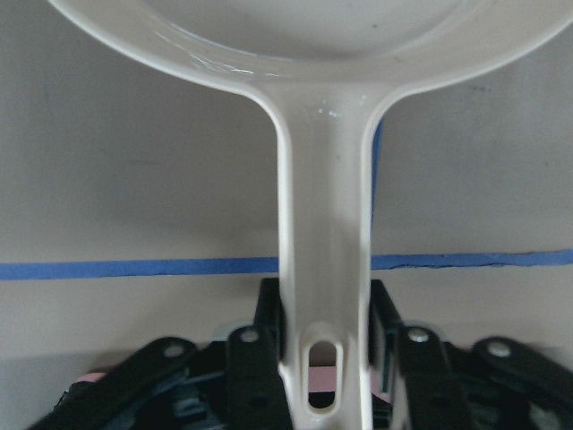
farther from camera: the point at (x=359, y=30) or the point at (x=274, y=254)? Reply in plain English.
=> Of the point at (x=359, y=30) and the point at (x=274, y=254), the camera is farther from the point at (x=274, y=254).
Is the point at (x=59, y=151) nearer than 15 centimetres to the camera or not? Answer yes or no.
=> No.
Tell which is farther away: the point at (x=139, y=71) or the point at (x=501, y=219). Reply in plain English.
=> Of the point at (x=139, y=71) and the point at (x=501, y=219), the camera is farther from the point at (x=501, y=219).
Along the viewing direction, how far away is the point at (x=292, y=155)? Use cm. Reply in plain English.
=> The distance between the camera and the point at (x=292, y=155) comes out to 13.7 centimetres.
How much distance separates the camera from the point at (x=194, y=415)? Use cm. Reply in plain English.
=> The point at (x=194, y=415) has a depth from the camera of 10.4 centimetres.
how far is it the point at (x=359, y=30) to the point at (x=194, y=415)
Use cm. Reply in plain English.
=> The estimated distance from the point at (x=194, y=415) to the point at (x=359, y=30) is 15.4 centimetres.
